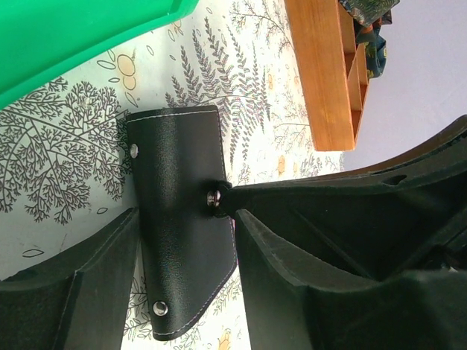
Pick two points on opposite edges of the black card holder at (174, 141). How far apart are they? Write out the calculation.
Real size: about 10.7 cm
Opposite edges: (170, 108), (197, 321)
Size in the image = sqrt((197 - 170)^2 + (321 - 108)^2) = 215 px
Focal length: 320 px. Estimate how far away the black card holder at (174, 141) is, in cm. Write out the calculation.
Distance from the camera = focal length * real size / size in the image = 320 * 10.7 / 215 = 15.9 cm
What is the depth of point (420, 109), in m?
0.568
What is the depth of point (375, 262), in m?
0.140
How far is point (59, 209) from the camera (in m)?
0.121
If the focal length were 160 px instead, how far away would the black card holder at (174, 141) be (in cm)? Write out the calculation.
Distance from the camera = focal length * real size / size in the image = 160 * 10.7 / 215 = 8.0 cm
